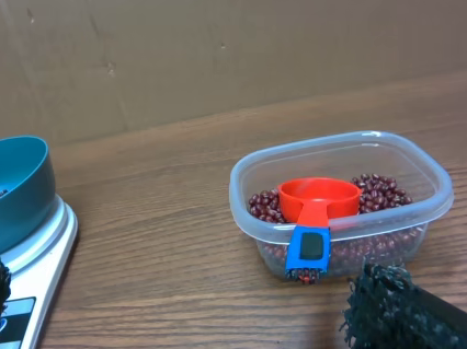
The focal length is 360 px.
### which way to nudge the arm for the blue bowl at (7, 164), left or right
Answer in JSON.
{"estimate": "left"}

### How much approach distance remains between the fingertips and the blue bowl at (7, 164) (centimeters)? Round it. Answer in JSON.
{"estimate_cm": 32}

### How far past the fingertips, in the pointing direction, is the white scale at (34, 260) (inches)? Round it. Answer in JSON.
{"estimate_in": 8}

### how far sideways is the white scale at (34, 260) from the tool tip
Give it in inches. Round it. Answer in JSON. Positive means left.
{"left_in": 6}

